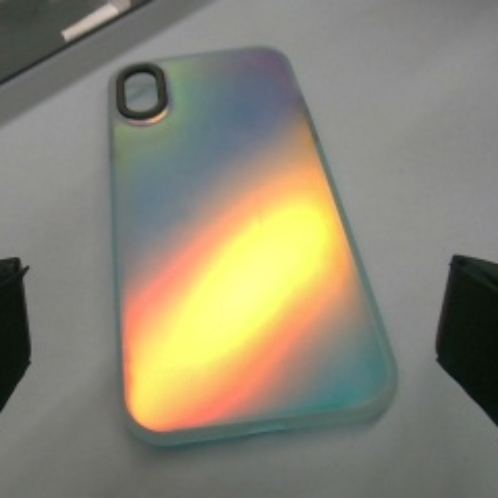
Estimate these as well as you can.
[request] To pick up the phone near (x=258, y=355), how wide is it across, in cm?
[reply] For the phone near (x=258, y=355), the width is 7.9 centimetres.
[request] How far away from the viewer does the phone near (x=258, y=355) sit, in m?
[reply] The phone near (x=258, y=355) has a depth from the camera of 0.132 metres.
